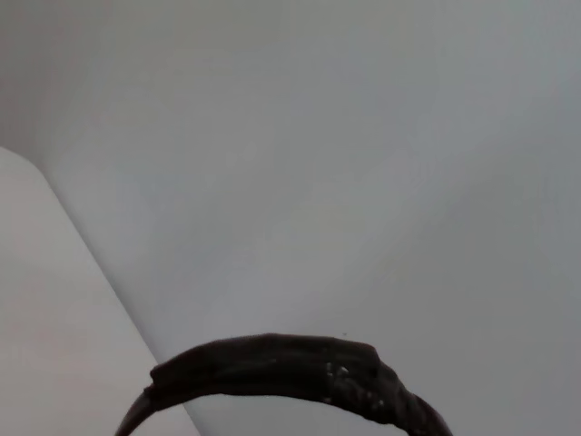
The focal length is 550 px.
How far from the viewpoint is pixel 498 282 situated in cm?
42.4

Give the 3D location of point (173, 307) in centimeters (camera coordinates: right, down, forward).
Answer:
(-12.5, 9.0, 56.0)

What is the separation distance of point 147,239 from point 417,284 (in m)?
0.300

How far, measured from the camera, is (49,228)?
60.3cm

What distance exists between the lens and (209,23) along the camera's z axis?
625mm

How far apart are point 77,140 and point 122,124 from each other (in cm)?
7.2

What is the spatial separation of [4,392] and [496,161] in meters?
0.397

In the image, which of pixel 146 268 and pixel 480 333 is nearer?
pixel 480 333

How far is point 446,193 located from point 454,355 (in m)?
0.130

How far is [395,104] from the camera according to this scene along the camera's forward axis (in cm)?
49.7

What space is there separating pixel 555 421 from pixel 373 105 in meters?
0.294

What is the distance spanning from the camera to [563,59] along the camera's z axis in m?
0.438

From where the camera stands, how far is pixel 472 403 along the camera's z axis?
413mm

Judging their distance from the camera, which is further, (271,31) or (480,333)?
(271,31)

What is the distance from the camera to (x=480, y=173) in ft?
1.471

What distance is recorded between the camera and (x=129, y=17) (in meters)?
0.689

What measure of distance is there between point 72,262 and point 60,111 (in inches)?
9.22

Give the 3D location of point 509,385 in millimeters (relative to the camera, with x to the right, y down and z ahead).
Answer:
(155, 121, 405)

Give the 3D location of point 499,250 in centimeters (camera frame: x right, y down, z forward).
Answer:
(15.7, 2.4, 42.9)

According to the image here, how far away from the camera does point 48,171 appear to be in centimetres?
69.7
